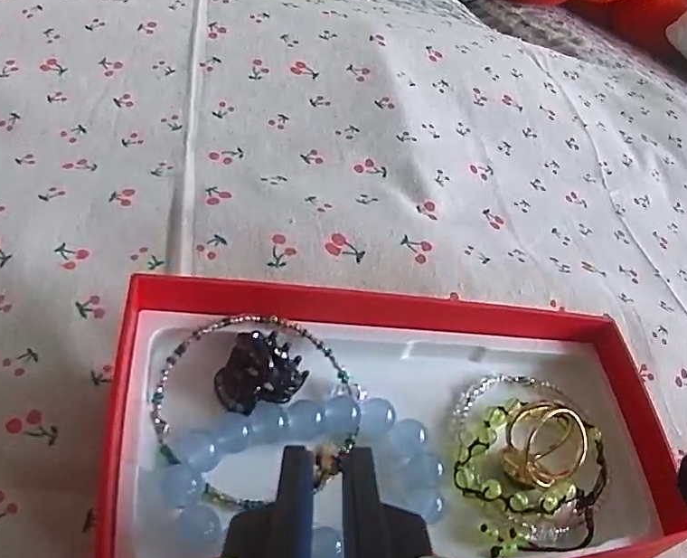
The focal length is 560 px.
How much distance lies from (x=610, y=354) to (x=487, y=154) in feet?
0.580

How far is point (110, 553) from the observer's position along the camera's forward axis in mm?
99

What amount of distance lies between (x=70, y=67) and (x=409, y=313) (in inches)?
9.34

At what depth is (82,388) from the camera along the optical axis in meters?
0.166

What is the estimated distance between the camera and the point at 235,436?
0.134 meters

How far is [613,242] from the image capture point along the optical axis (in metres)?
0.316

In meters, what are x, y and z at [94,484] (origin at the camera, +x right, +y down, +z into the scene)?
(-0.074, 0.060, 0.146)

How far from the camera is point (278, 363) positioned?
14.6 centimetres

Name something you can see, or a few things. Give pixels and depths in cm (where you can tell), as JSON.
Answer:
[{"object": "blue bead bracelet", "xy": [213, 458]}, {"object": "red box", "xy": [377, 309], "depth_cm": 16.6}, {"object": "green bead bracelet", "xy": [481, 486]}, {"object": "tiny gold earring", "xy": [324, 458]}]

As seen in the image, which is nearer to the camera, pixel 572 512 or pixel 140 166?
pixel 572 512

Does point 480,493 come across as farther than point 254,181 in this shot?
No

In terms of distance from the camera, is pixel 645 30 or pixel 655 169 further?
pixel 645 30

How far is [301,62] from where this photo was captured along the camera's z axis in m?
0.314

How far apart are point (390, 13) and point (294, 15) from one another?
0.082 meters

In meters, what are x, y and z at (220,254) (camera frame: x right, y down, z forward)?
(-0.049, -0.010, 0.219)

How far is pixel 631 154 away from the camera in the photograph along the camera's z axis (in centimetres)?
38.0

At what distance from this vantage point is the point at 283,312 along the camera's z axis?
0.160 metres

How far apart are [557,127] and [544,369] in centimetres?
24.4
